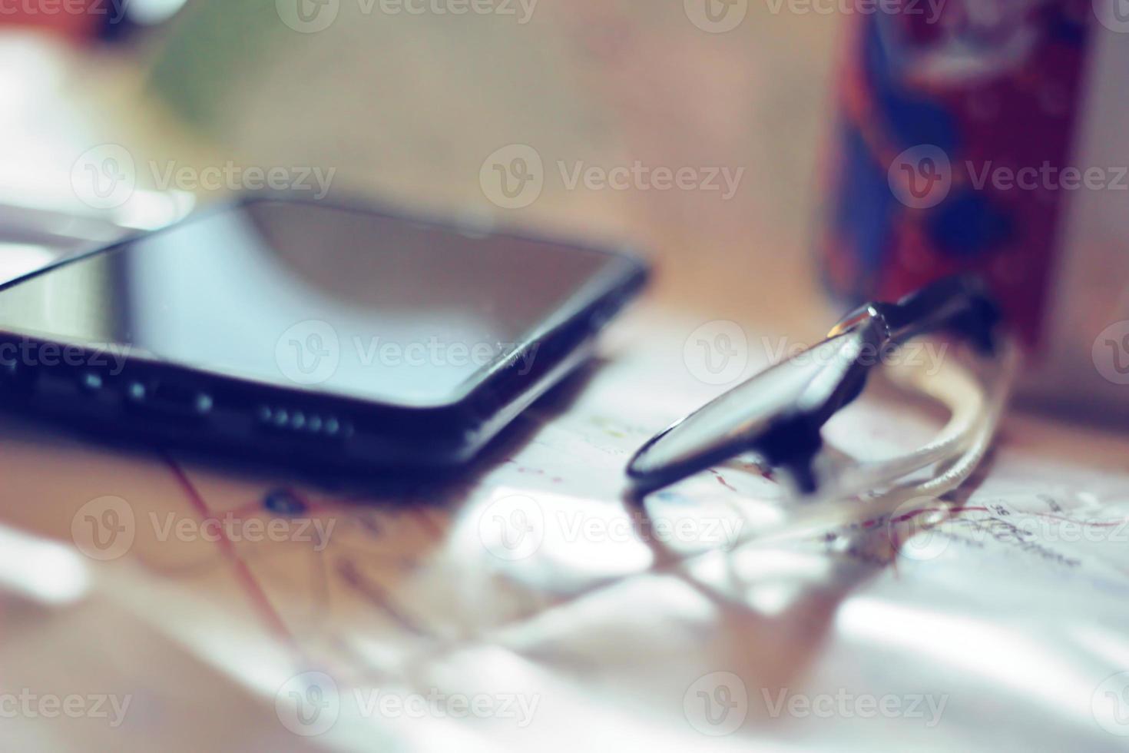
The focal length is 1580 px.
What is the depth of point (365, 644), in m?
0.377
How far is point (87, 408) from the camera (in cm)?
43.9
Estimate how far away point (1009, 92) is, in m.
0.540
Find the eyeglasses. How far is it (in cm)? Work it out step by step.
Pixel: (814, 389)
Edges: (638, 486), (987, 293)
Size in pixels = sqrt((987 - 638)**2 + (486 - 293)**2) = 399 px
Actual size ~ 11.0 cm
Distance = focal length * actual size / size in pixels = 1580 * 11.0 / 399 = 43.6 cm
